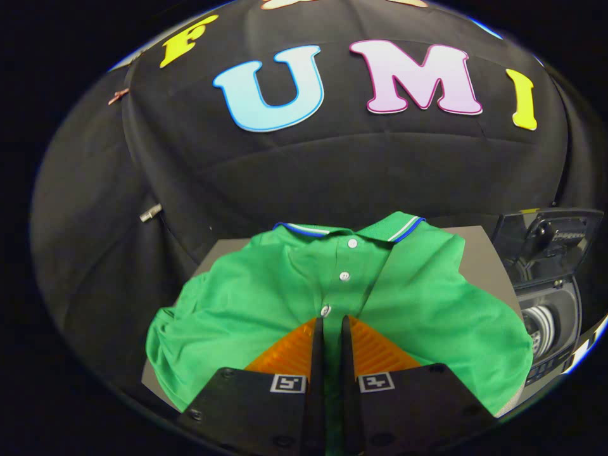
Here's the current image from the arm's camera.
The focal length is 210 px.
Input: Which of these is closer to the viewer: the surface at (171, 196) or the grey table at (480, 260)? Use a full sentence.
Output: Between the grey table at (480, 260) and the surface at (171, 196), the nearer to the camera turns out to be the grey table at (480, 260).
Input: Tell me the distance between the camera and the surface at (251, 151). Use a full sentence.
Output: The surface at (251, 151) sits 26.3 in from the camera.
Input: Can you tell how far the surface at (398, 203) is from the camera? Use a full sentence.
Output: The camera sees the surface at (398, 203) at a depth of 27.1 in.
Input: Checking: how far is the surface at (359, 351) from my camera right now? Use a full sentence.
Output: The z-distance from the camera to the surface at (359, 351) is 3.4 in.
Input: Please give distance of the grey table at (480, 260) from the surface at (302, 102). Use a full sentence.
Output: The straight-line distance between the grey table at (480, 260) and the surface at (302, 102) is 24.9 in.
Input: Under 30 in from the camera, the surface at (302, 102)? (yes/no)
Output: Yes
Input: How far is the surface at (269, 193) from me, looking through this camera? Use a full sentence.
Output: The surface at (269, 193) appears at a camera distance of 30.4 in.
